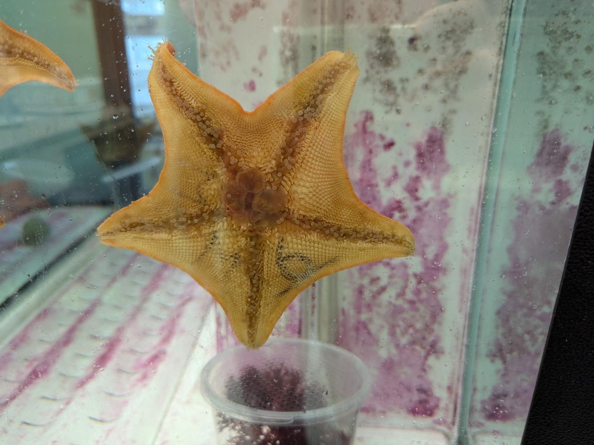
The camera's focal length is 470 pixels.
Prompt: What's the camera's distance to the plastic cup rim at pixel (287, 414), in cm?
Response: Approx. 28.5 cm

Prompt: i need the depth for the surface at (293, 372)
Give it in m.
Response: Approx. 0.314 m

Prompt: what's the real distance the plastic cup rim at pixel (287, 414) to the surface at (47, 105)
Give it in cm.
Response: Approx. 23.6 cm

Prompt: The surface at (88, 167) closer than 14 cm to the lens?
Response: No

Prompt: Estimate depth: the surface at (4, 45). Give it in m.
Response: Approx. 0.257 m

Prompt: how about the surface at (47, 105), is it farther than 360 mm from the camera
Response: No

